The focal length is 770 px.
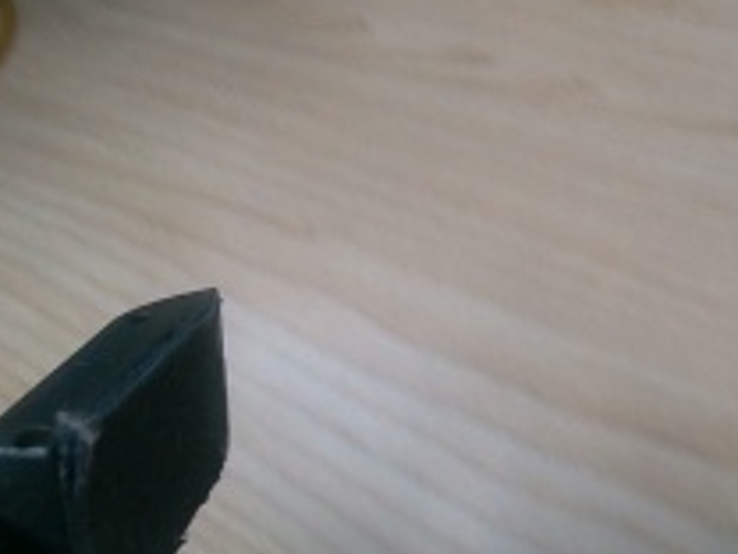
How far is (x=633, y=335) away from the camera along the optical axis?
0.570 ft

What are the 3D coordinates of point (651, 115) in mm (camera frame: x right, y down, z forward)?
(86, -49, 228)

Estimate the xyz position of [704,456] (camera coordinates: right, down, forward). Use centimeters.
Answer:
(6.9, 3.7, 15.1)

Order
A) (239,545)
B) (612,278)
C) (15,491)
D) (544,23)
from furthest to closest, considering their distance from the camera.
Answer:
(544,23) → (612,278) → (239,545) → (15,491)

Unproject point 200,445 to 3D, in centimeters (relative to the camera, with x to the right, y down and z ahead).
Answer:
(-1.9, 1.9, 9.0)

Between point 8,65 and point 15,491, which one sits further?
point 8,65

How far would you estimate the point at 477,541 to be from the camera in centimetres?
14.6

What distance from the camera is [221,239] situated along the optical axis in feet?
0.696

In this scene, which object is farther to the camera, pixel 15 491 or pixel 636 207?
pixel 636 207

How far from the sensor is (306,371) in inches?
7.04

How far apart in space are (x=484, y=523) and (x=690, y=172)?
0.119 m

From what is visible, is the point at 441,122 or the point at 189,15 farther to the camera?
the point at 189,15

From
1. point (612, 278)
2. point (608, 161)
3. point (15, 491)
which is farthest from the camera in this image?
point (608, 161)

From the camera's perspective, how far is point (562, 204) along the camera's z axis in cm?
20.6

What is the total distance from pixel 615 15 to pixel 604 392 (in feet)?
0.527

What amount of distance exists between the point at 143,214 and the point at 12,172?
1.98 inches

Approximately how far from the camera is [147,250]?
8.38 inches

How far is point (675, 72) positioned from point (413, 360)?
13.8 centimetres

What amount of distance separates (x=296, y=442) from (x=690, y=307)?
9.7 cm

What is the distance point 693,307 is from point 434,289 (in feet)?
0.205

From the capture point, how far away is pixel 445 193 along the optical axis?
0.214m

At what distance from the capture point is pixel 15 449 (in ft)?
0.215

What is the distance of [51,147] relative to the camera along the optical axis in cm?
25.1
